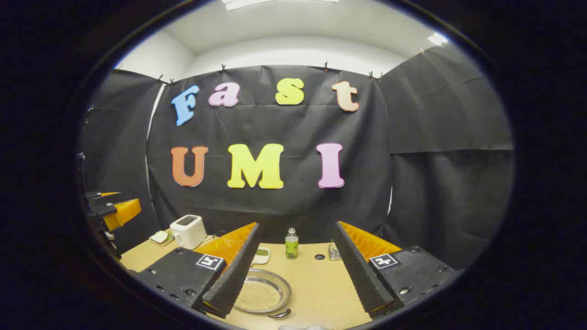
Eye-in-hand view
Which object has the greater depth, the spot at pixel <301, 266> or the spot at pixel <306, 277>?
the spot at pixel <301, 266>

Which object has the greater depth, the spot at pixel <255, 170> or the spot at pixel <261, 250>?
the spot at pixel <255, 170>

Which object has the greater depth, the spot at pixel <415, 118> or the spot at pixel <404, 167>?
the spot at pixel <404, 167>

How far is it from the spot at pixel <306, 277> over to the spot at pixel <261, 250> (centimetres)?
about 29.4 centimetres

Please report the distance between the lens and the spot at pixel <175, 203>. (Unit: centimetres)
about 77.6 centimetres

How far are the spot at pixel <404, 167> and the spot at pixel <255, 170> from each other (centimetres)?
about 97.9 centimetres

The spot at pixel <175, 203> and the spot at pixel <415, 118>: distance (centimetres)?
about 174.5 centimetres

